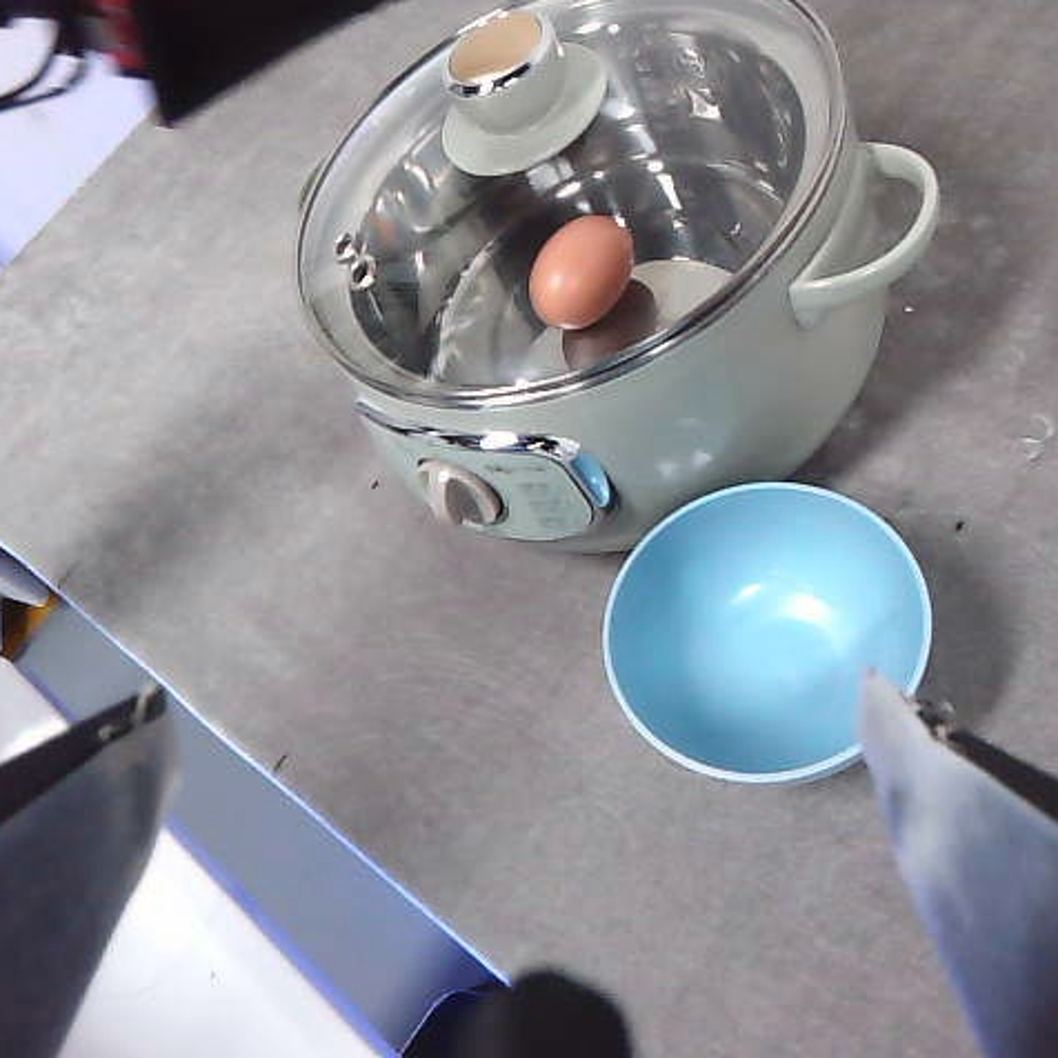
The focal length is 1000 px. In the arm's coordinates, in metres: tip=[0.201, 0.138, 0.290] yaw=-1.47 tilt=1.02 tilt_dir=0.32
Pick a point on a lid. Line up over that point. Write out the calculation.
Lid: at (705, 147)
Where the gripper would land: (786, 1037)
Gap right in the image ≈ 0.025 m (measured parallel to the ground, though from here the point appears left of the landing spot)
Gap up in the image ≈ 0.354 m
Image right, in the arm's axes = (cos(yaw), sin(yaw)) = (cos(-1.47), sin(-1.47)) = (0.101, -0.995)
Image up, in the arm's axes = (-sin(yaw), cos(yaw)) = (0.995, 0.101)
Move = gap right · image right + gap up · image up = 0.025 · (0.101, -0.995) + 0.354 · (0.995, 0.101) = (0.355, 0.011) m
Target = tip + move = (0.201, 0.138) + (0.355, 0.011) = (0.556, 0.149) m
Length of the move = √(0.355² + 0.011²) = 0.355 m
Lined up before the move (within 0.02 m)? 0.355 ≥ 0.02, so no
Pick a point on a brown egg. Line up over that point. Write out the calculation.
Brown egg: at (583, 267)
Where the gripper would land: (786, 1037)
Gap right in the image ≈ -0.037 m
Gap up in the image ≈ 0.300 m
Image right, in the arm's axes = (cos(yaw), sin(yaw)) = (cos(-1.47), sin(-1.47)) = (0.101, -0.995)
Image up, in the arm's axes = (-sin(yaw), cos(yaw)) = (0.995, 0.101)
Move = gap right · image right + gap up · image up = -0.037 · (0.101, -0.995) + 0.300 · (0.995, 0.101) = (0.295, 0.067) m
Target = tip + move = (0.201, 0.138) + (0.295, 0.067) = (0.496, 0.205) m
Length of the move = √(0.295² + 0.067²) = 0.303 m
Lined up before the move (within 0.02 m)? 0.303 ≥ 0.02, so no
